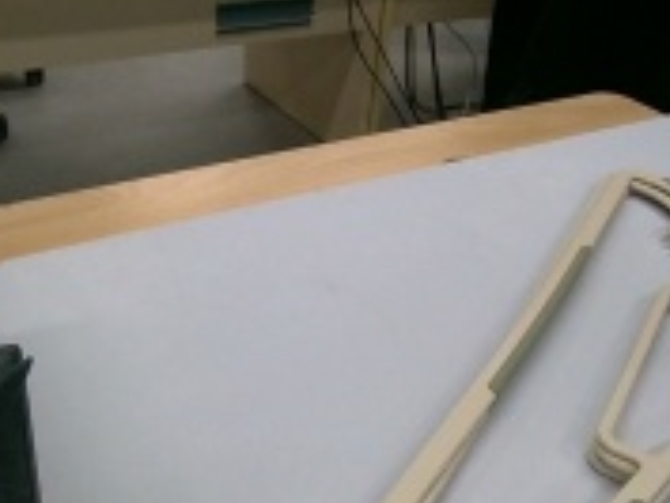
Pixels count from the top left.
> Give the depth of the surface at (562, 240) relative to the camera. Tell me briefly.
Roughly 506 mm from the viewpoint.
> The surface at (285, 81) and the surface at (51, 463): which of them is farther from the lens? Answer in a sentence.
It's the surface at (285, 81).
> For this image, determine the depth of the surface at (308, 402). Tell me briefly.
363 mm from the camera.
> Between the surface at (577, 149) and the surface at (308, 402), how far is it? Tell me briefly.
About 353 mm.
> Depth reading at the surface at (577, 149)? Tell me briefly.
Depth: 623 mm.
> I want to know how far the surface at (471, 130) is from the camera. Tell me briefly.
Depth: 684 mm.
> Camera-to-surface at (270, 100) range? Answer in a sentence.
The camera is 2209 mm from the surface at (270, 100).
